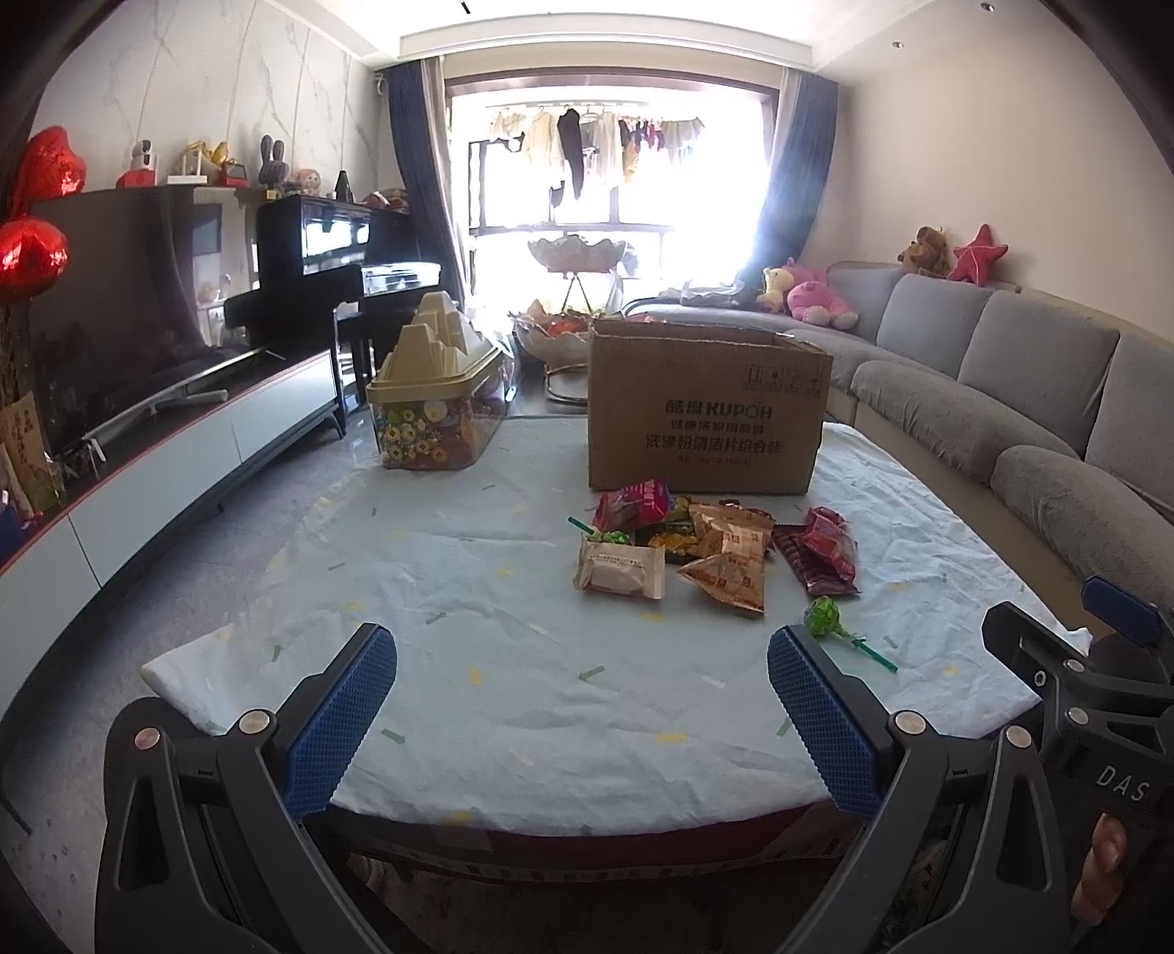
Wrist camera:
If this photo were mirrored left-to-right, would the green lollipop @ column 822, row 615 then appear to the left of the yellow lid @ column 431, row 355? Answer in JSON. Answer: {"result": "yes"}
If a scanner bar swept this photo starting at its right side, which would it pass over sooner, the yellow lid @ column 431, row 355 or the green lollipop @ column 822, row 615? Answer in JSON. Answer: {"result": "the green lollipop"}
